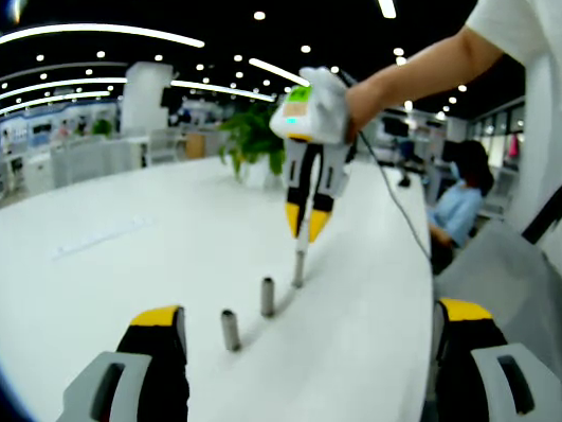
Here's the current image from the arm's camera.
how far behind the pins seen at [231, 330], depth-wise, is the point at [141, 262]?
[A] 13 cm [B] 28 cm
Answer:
[A] 13 cm
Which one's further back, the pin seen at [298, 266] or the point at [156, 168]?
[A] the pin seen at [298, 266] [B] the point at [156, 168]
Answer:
[B] the point at [156, 168]
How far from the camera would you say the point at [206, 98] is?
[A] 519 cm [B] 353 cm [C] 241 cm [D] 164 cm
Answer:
[A] 519 cm
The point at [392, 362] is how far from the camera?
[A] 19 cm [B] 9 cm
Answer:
[A] 19 cm
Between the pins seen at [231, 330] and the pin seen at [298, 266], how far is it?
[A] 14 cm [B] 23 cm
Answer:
[A] 14 cm
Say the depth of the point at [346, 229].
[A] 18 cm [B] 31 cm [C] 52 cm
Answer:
[C] 52 cm
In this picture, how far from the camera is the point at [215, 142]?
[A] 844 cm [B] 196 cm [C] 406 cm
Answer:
[C] 406 cm
